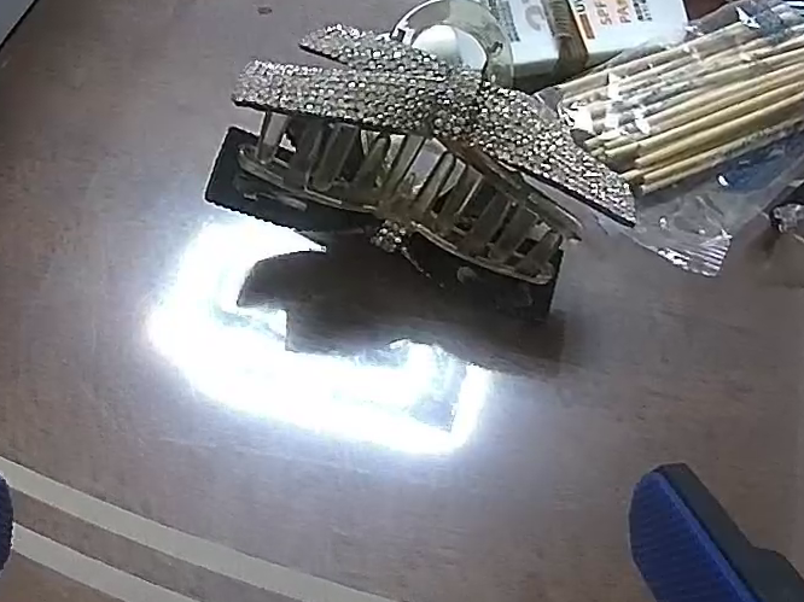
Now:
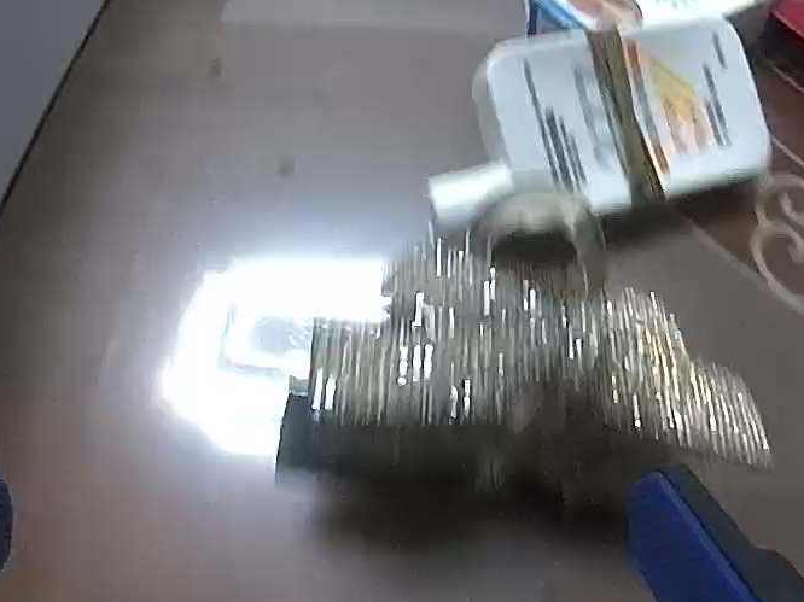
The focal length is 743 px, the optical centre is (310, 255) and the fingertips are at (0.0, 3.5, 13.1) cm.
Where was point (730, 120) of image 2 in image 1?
[651, 1]
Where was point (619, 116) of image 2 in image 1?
out of view
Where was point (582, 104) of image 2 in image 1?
out of view
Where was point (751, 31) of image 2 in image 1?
out of view
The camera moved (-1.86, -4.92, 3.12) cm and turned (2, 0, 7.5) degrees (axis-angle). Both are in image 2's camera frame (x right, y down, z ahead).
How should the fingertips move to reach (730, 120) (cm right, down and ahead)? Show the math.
Match in image 1: (651, 1)
Lens distortion: too large to triangulate
Depth ≈ 18.8 cm
Right of the camera ≈ 12.2 cm
Down from the camera ≈ -3.9 cm
Offset = (right, down, depth) - fingertips = (12.2, -3.9, 18.8) - (0.0, 3.5, 13.1) = (12.2, -7.4, 5.7) cm
Between the fingers? no
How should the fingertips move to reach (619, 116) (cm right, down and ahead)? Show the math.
Match in image 1: out of view, so can't triangulate
Depth ≈ 19.0 cm
Right of the camera ≈ 8.6 cm
Down from the camera ≈ -3.8 cm
Offset = (right, down, depth) - fingertips = (8.6, -3.8, 19.0) - (0.0, 3.5, 13.1) = (8.6, -7.3, 5.9) cm
Between the fingers? no
